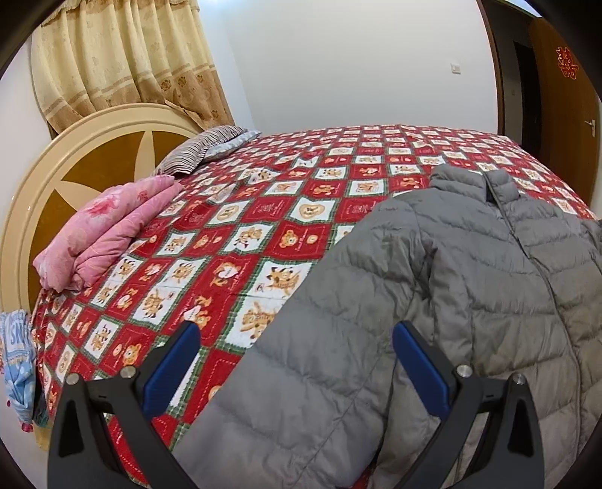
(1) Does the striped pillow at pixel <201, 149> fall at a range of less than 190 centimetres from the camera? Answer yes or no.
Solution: Yes.
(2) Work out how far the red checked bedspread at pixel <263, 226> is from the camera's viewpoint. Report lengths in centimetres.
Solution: 42.9 centimetres.
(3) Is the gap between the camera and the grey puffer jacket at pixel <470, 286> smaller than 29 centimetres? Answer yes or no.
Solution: Yes.
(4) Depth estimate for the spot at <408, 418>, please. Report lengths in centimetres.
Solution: 11.9 centimetres.
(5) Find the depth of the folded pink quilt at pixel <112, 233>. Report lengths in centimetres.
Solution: 48.4 centimetres.
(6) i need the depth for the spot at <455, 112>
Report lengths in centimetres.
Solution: 138.1 centimetres.
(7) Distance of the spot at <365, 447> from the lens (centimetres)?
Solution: 12.2 centimetres.
